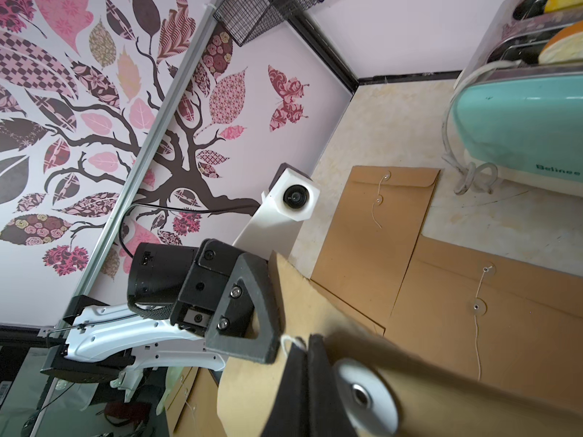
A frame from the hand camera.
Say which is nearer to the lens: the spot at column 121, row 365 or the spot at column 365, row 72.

The spot at column 121, row 365 is nearer.

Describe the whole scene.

A tilted view shows brown string-tie envelopes lying on a pale, marble-like surface, with one held close to the camera. A turquoise appliance with a pale cord sits nearby, and a black and white robot arm is also in view. The white wall behind is decorated with a tree that has pink and brown patterned leaves.

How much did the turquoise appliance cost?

Can't tell from the photo.

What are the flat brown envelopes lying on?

A pale, marble-like surface.

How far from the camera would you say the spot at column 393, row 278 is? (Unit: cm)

I'd estimate 47.6 centimeters.

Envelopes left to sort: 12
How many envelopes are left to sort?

There are 12 envelopes left to sort.

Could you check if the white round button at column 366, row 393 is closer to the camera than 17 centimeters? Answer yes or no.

yes

